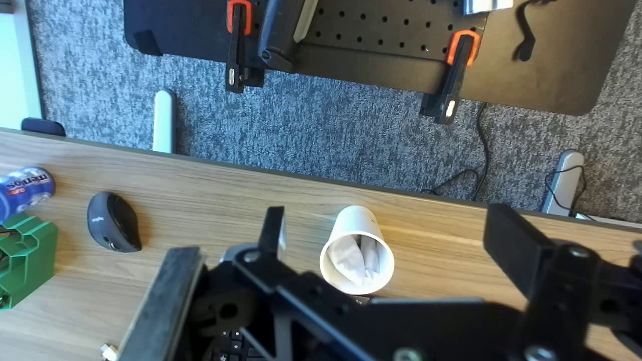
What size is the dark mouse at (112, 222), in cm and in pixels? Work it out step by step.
Real span: about 9.2 cm
Edge pixels: (108, 192), (117, 251)
Span in the image = sqrt((117 - 108)^2 + (251 - 192)^2) = 60 px
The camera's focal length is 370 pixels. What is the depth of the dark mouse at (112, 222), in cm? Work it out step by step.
Distance from the camera = focal length * real span / span in the image = 370 * 9.2 / 60 = 56.7 cm
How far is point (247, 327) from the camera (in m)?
0.11
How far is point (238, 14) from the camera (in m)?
0.44
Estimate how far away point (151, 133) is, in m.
1.32
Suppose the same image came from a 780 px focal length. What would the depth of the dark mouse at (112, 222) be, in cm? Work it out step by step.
Distance from the camera = focal length * real span / span in the image = 780 * 9.2 / 60 = 119.6 cm
